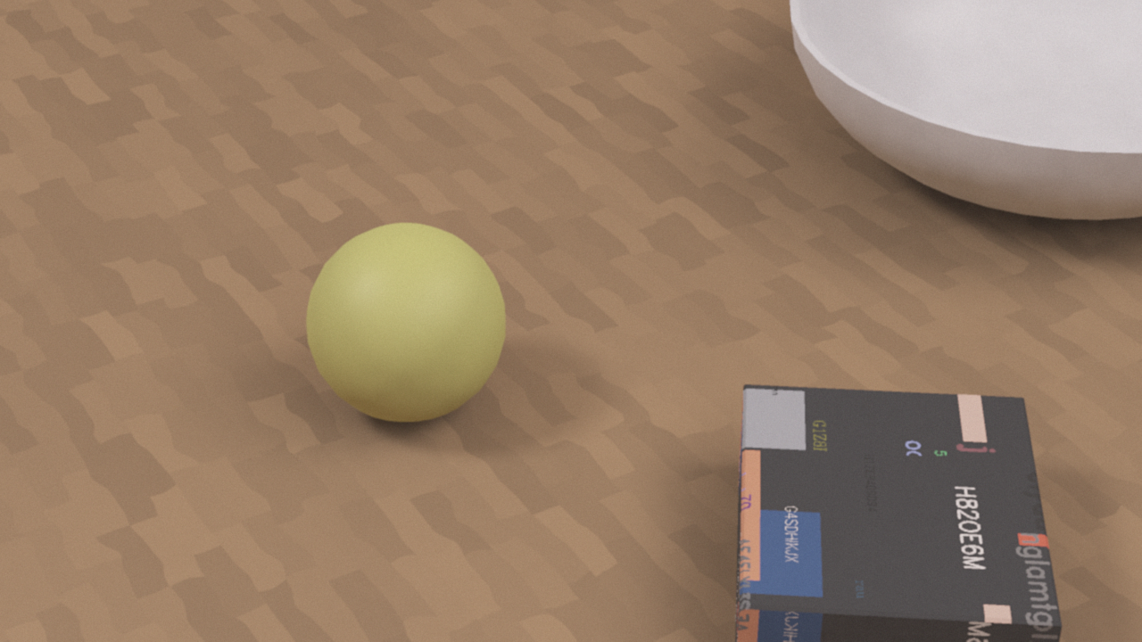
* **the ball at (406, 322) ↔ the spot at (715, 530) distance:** 10.1 cm.
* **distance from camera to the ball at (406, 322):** 58.3 cm.
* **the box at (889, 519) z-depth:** 53.9 cm.
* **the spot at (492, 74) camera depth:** 79.9 cm.
